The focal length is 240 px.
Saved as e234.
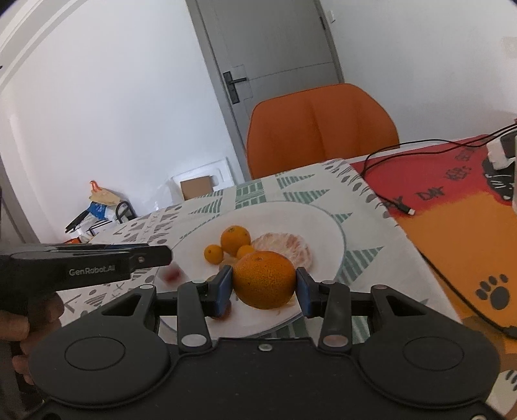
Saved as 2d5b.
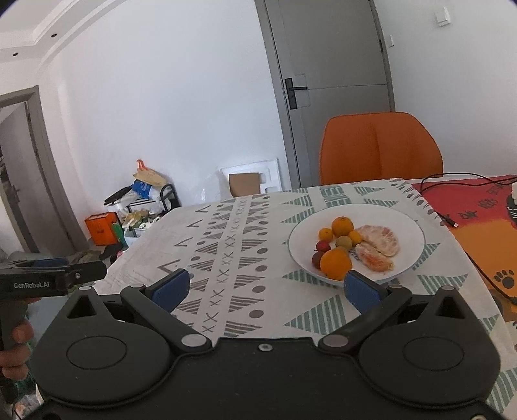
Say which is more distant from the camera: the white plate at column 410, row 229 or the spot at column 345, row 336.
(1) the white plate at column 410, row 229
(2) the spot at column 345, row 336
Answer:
1
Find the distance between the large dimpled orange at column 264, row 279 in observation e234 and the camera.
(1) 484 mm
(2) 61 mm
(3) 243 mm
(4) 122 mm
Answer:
4
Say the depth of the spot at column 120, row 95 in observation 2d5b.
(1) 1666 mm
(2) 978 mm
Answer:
1
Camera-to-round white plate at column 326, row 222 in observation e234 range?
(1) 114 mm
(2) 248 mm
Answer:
2
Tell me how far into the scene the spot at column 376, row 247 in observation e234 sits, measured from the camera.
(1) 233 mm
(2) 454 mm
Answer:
1
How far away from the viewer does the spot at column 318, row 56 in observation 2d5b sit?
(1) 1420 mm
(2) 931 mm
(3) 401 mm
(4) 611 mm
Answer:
1
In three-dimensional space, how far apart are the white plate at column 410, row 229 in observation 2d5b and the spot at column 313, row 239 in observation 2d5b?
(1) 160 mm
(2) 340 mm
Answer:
1
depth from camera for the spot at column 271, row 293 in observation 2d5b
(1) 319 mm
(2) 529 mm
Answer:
1
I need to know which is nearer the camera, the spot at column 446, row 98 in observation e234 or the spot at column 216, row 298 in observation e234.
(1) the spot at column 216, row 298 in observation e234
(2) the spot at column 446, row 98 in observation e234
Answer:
1
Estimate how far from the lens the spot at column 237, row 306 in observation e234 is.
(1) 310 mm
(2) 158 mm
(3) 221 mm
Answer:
3
